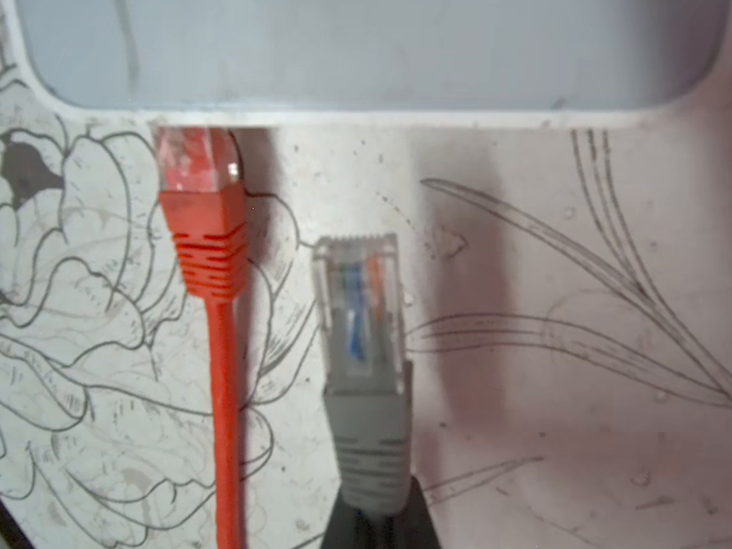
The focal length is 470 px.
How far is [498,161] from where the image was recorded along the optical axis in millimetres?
86

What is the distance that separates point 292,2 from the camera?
0.206ft

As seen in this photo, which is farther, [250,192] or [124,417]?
[124,417]

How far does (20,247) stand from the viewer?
0.381 feet

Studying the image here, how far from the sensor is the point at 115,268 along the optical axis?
11.2cm

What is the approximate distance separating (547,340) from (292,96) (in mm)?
67

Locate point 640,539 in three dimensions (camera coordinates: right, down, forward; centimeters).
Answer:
(6.2, 5.5, 11.1)

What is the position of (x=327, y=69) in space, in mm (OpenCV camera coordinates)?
(-5, -27, 65)

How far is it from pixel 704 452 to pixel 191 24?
12.1 cm

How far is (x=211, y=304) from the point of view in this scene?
0.102 m

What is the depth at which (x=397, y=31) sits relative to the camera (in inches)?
2.43

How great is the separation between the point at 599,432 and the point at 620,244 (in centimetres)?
4.0

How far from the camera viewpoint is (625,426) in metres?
0.101

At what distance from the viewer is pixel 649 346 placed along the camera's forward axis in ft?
0.307

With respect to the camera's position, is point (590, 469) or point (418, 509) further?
point (590, 469)

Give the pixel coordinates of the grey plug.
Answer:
(360, 321)

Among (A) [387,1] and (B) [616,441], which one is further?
(B) [616,441]

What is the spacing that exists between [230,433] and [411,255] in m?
0.062
